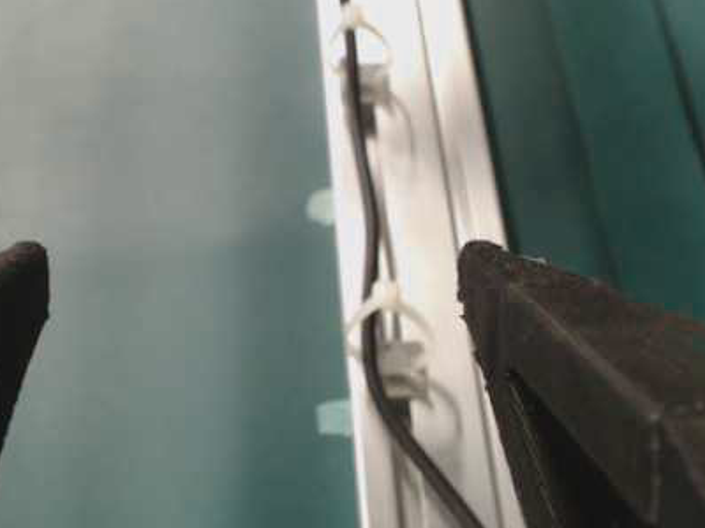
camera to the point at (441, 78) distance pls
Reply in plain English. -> 18.1in from the camera.
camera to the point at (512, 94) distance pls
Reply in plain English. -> 19.0in from the camera.
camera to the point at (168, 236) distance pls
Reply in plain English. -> 17.5in from the camera.
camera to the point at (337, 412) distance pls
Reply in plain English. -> 15.7in from the camera.
